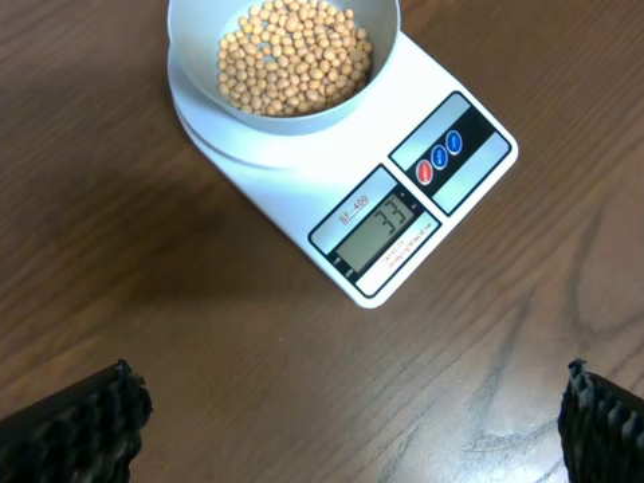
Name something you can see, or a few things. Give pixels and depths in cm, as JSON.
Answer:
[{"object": "display", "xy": [383, 224], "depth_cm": 26.9}]

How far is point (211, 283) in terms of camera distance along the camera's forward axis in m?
0.283

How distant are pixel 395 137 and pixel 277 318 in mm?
137

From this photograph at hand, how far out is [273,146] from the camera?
26.0 cm

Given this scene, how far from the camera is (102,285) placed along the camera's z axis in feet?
0.935

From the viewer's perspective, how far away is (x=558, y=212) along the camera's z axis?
0.286 m

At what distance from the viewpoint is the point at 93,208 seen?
29.5 cm

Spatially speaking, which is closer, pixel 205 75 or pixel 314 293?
pixel 205 75

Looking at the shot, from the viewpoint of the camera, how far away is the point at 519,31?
0.314 m

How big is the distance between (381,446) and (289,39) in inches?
9.79

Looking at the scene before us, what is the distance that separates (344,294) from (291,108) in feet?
0.386

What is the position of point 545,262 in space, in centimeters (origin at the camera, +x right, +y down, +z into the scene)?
(14.9, 1.4, 27.9)

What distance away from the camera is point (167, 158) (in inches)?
11.84

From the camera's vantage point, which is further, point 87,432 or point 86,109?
point 86,109

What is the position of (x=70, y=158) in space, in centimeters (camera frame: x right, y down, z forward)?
(-16.6, -5.5, 30.3)

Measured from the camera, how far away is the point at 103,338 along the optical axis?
0.913 ft

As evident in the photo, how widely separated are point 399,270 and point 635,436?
0.199 metres

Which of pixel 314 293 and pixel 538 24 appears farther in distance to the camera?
pixel 538 24
